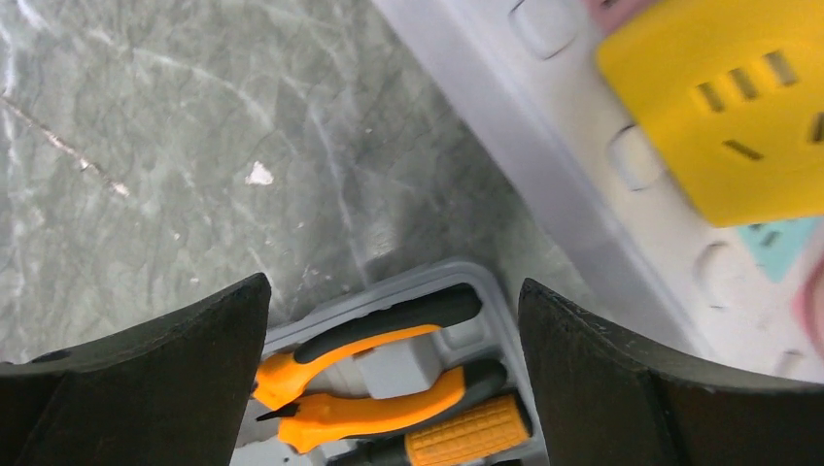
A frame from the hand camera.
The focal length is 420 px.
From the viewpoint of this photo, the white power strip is 100 mm away.
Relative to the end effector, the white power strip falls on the right.
